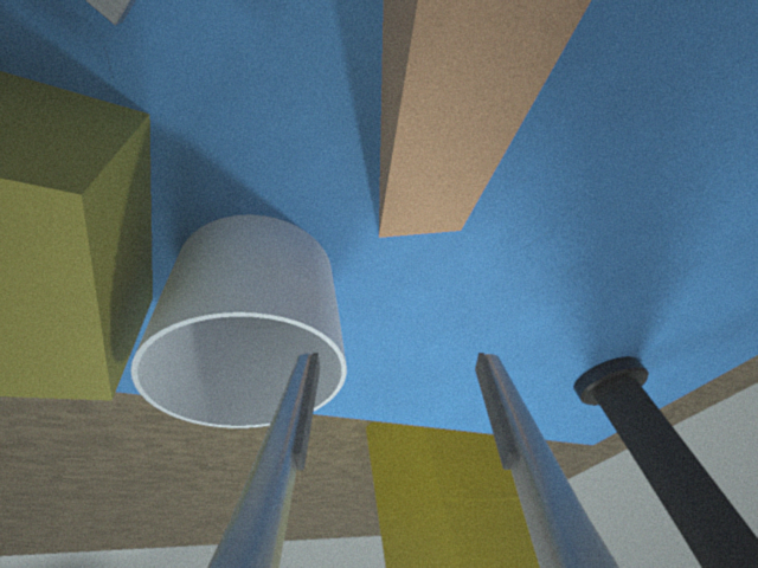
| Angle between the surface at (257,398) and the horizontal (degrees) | 89 |
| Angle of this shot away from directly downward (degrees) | 44 |
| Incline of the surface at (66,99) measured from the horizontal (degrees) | 90 |
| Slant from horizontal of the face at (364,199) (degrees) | 0 |
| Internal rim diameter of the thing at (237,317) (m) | 0.11 |
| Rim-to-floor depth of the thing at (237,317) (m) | 0.08 |
